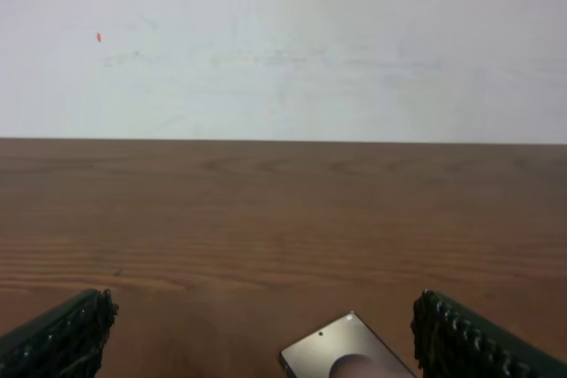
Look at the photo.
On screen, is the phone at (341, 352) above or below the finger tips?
below
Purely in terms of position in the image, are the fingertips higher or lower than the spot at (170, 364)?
higher
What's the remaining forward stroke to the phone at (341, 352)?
about 105 millimeters
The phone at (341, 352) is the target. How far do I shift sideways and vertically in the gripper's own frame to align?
59 millimeters to the right, then 150 millimeters down
